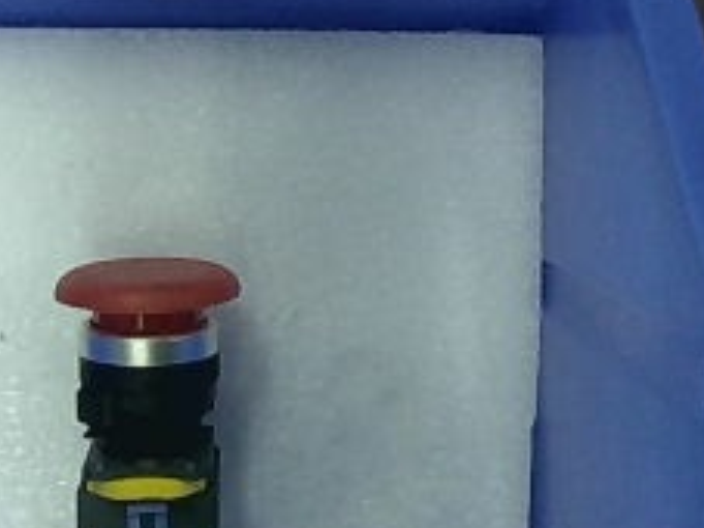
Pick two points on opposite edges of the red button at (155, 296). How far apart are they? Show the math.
True size ≈ 3.6 cm
Edge pixels: (57, 296), (237, 296)
Apparent size = 237 - 57 = 180 px
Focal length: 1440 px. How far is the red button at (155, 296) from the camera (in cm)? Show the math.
Depth = focal length * true size / apparent size = 1440 * 3.6 / 180 = 28.8 cm
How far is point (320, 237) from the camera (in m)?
0.318
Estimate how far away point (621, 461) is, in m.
0.265
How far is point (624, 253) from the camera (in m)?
0.260
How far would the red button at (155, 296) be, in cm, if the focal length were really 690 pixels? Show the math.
Depth = focal length * true size / apparent size = 690 * 3.6 / 180 = 13.8 cm
